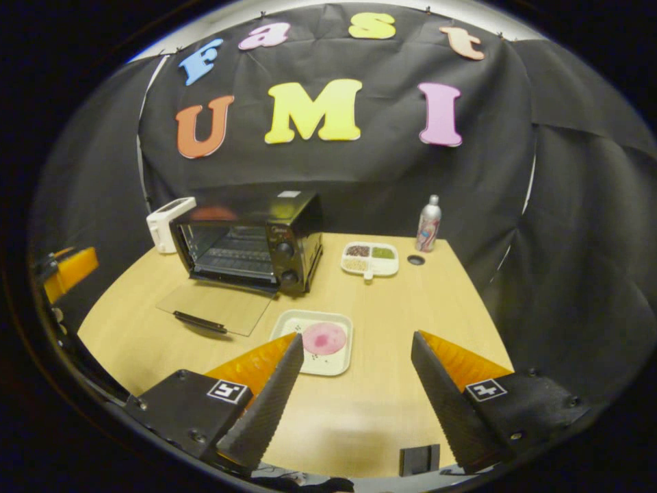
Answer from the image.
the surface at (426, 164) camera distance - 71.3 cm.
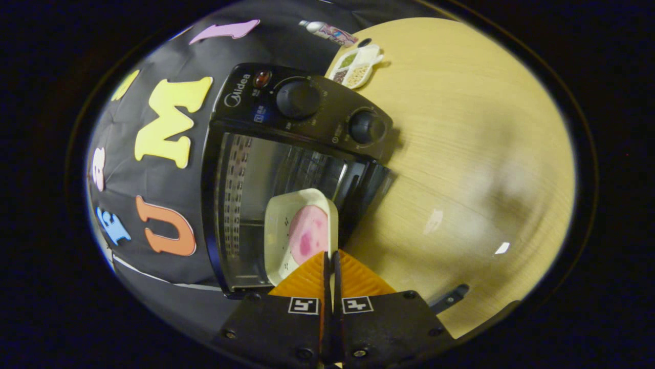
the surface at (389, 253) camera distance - 19.4 cm.
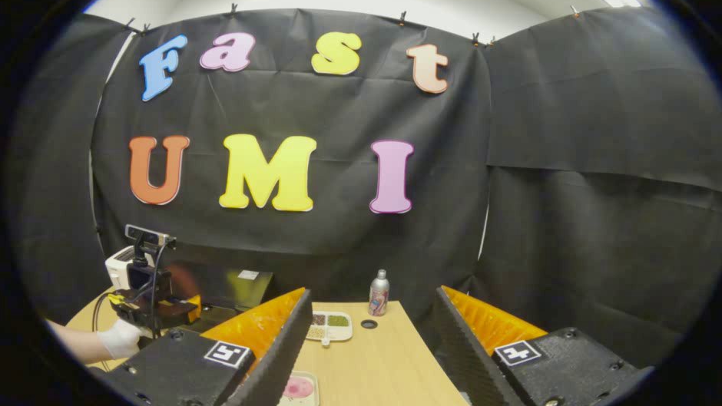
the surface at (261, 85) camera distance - 84.1 cm.
